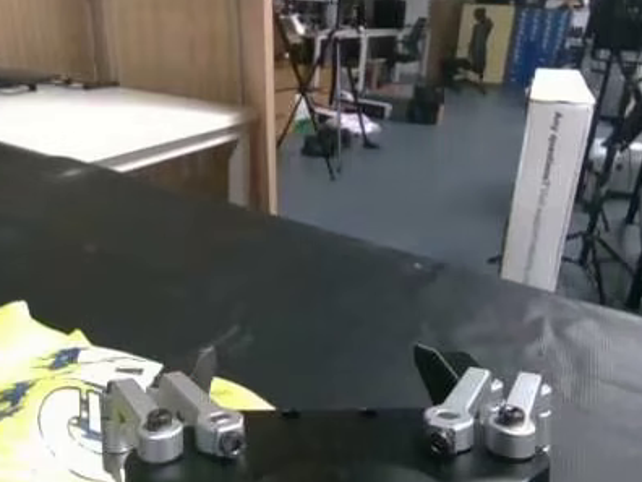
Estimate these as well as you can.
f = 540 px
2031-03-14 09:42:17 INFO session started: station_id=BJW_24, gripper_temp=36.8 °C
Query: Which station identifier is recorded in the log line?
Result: The recorded station identifier is BJW_24.
Query: What's the z-distance of point (274, 224) from the camera in m?
Result: 0.645 meters
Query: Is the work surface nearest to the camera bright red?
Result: No, it is black.
Query: From where this photo was taken, how far away is point (307, 445) in m?
Result: 0.148 meters
Query: How far does the bare worktop at pixel (420, 315) lie from the point of view of this shot in m?
Result: 0.479 meters
Query: Tell me whether point (639, 411) is closer to the camera than point (568, 38). Yes or no?
Result: Yes
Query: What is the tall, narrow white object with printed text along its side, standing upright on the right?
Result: A box.
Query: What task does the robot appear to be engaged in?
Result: Handling a yellow garment, possibly to fold it.
